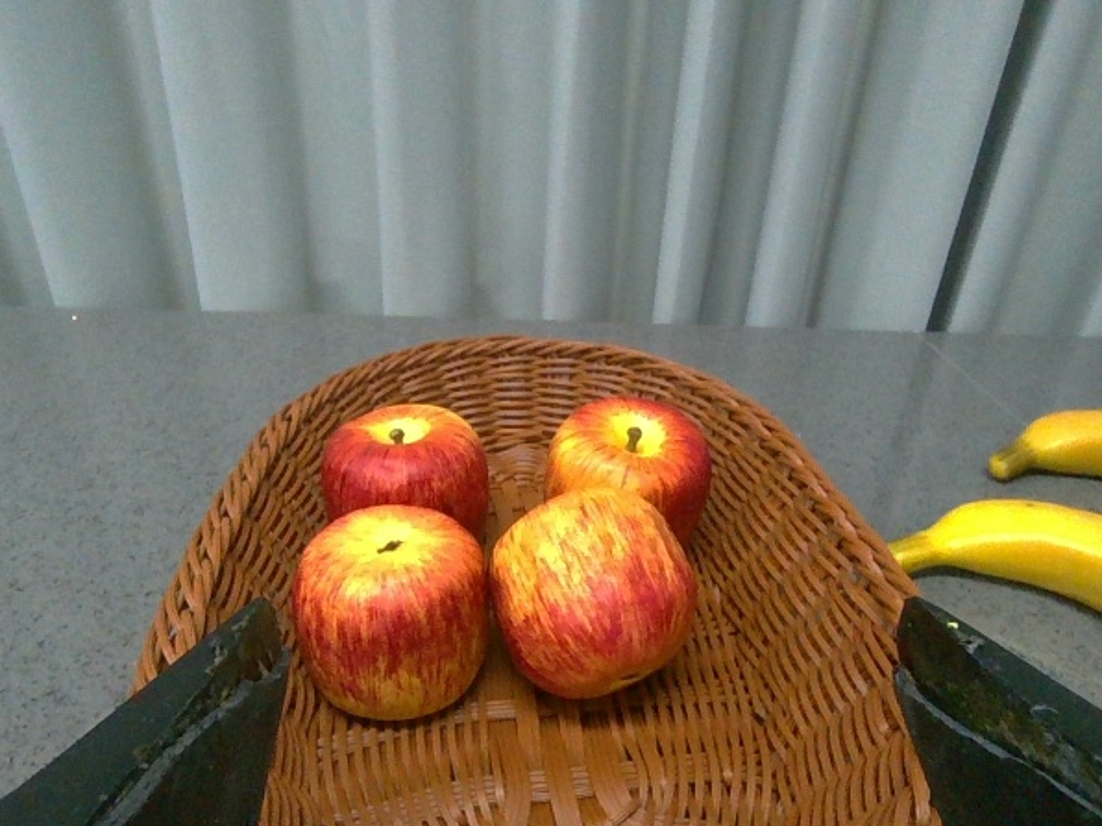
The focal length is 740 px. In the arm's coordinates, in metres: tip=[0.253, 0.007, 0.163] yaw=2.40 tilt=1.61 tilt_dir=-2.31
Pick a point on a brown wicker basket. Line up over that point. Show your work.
Brown wicker basket: at (755, 765)
Spot straight below the gripper: below the image
Error right in the image ≈ 0.075 m
Error up in the image ≈ 0.086 m
Image right, in the arm's axes = (cos(yaw), sin(yaw)) = (cos(2.40), sin(2.40)) = (-0.737, 0.675)
Image up, in the arm's axes = (-sin(yaw), cos(yaw)) = (-0.675, -0.737)
Move = error right · image right + error up · image up = 0.075 · (-0.737, 0.675) + 0.086 · (-0.675, -0.737) = (-0.113, -0.013) m
Target = tip + move = (0.253, 0.007) + (-0.113, -0.013) = (0.140, -0.006) m
Length of the move = √((-0.113)² + (-0.013)²) = 0.114 m
Lined up to begin with (within 0.02 m)? 0.114 ≥ 0.02, so no
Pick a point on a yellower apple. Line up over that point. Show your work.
Yellower apple: at (635, 444)
Spot straight below the gripper: below the image
Error right in the image ≈ 0.045 m
Error up in the image ≈ 0.193 m
Image right, in the arm's axes = (cos(yaw), sin(yaw)) = (cos(2.40), sin(2.40)) = (-0.737, 0.675)
Image up, in the arm's axes = (-sin(yaw), cos(yaw)) = (-0.675, -0.737)
Move = error right · image right + error up · image up = 0.045 · (-0.737, 0.675) + 0.193 · (-0.675, -0.737) = (-0.163, -0.112) m
Target = tip + move = (0.253, 0.007) + (-0.163, -0.112) = (0.090, -0.105) m
Length of the move = √((-0.163)² + (-0.112)²) = 0.198 m
Lined up to begin with (within 0.02 m)? 0.198 ≥ 0.02, so no
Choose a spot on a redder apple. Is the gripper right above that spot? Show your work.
Redder apple: at (389, 583)
Spot straight below the gripper: below the image
Error right in the image ≈ -0.045 m
Error up in the image ≈ 0.104 m
Image right, in the arm's axes = (cos(yaw), sin(yaw)) = (cos(2.40), sin(2.40)) = (-0.737, 0.675)
Image up, in the arm's axes = (-sin(yaw), cos(yaw)) = (-0.675, -0.737)
Move = error right · image right + error up · image up = -0.045 · (-0.737, 0.675) + 0.104 · (-0.675, -0.737) = (-0.037, -0.107) m
Target = tip + move = (0.253, 0.007) + (-0.037, -0.107) = (0.216, -0.100) m
Length of the move = √((-0.037)² + (-0.107)²) = 0.113 m
Lined up (within 0.02 m)? 0.113 ≥ 0.02, so no
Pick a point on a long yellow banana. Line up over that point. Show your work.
Long yellow banana: at (1021, 540)
Spot straight below the gripper: below the image
Error right in the image ≈ 0.227 m
Error up in the image ≈ 0.195 m
Image right, in the arm's axes = (cos(yaw), sin(yaw)) = (cos(2.40), sin(2.40)) = (-0.737, 0.675)
Image up, in the arm's axes = (-sin(yaw), cos(yaw)) = (-0.675, -0.737)
Move = error right · image right + error up · image up = 0.227 · (-0.737, 0.675) + 0.195 · (-0.675, -0.737) = (-0.299, 0.010) m
Target = tip + move = (0.253, 0.007) + (-0.299, 0.010) = (-0.046, 0.017) m
Length of the move = √((-0.299)² + 0.010²) = 0.299 m
Lined up to begin with (within 0.02 m)? 0.299 ≥ 0.02, so no
